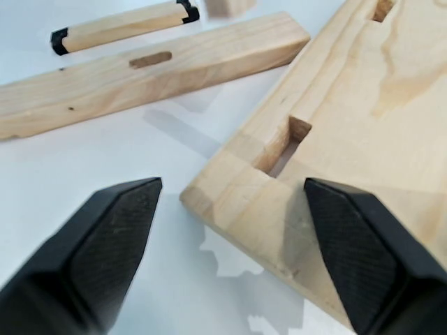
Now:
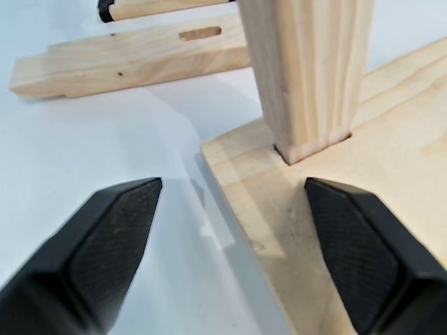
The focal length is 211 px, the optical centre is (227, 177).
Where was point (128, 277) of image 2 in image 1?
on the gripper
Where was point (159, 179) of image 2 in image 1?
on the gripper
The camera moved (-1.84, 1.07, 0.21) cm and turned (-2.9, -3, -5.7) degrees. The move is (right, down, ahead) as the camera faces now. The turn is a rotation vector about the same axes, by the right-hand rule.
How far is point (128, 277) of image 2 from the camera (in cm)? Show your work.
Match in image 1: it moves with the camera, so can't triangulate
Depth ≈ 7.2 cm
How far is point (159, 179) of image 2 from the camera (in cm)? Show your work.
Match in image 1: it moves with the camera, so can't triangulate
Depth ≈ 9.3 cm
